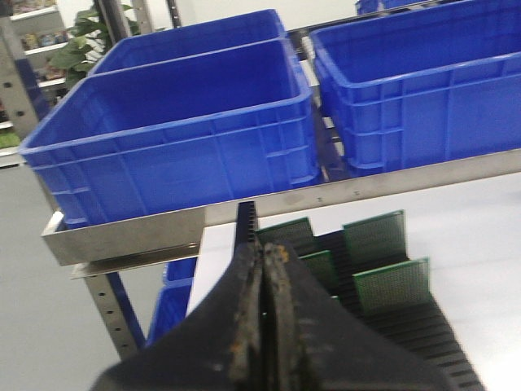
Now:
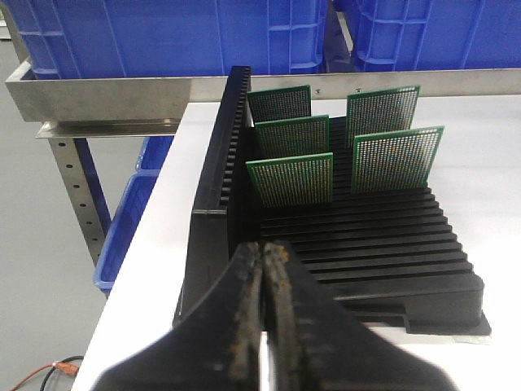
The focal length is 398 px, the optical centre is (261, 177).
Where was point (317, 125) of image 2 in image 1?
[319, 259]
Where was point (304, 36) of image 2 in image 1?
[298, 156]
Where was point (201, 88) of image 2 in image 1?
[215, 213]
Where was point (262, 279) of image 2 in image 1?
on the gripper
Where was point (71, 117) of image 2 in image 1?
[101, 256]
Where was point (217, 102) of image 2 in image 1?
[231, 222]
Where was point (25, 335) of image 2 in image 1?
out of view
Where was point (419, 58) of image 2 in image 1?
[405, 157]
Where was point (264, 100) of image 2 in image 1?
[270, 234]
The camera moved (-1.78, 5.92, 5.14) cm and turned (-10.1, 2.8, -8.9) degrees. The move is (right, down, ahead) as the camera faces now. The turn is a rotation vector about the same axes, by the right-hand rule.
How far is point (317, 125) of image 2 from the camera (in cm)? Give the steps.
In image 1: (319, 259)
Lens distortion: small
Without the rotation = (319, 259) rotated by (10.1, -2.8, 8.9) degrees = (291, 194)
Shift in y = 194 - 125 = 69 px
Pixels from centre = 194 - 177 = 17 px
Depth = (focal length × move down - pixels from centre × move ahead) / shift = (398 × 5.92 - 17 × 5.14) / 69 = (2356.16 - 87.38) / 69 = 2268.78 / 69 = 32.9 cm
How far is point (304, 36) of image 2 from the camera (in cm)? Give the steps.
In image 1: (298, 156)
Lens distortion: small
Without the rotation = (298, 156) rotated by (10.1, -2.8, 8.9) degrees = (288, 89)
Shift in y = 89 - 36 = 53 px
Pixels from centre = 89 - 177 = -88 px
Depth = (focal length × move down - pixels from centre × move ahead) / shift = (398 × 5.92 - (-88) × 5.14) / 53 = (2356.16 - (-452.32)) / 53 = 2808.48 / 53 = 53.0 cm
